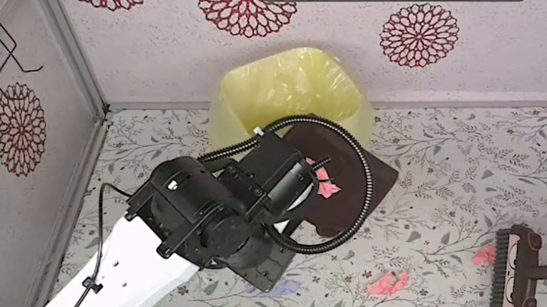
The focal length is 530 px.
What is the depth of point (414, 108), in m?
1.251
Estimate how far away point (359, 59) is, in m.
1.199
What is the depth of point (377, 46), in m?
1.172
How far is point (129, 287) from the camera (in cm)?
40.7
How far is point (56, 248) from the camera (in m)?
1.048
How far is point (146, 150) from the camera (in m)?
1.158
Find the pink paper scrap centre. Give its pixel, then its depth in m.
(392, 283), 0.946 m
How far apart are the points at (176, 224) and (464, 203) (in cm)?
76.7
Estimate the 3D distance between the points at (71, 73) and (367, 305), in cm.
80.1
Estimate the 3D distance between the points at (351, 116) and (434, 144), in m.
0.360
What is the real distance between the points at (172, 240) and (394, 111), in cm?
88.7
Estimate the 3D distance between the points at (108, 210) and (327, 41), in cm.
57.3
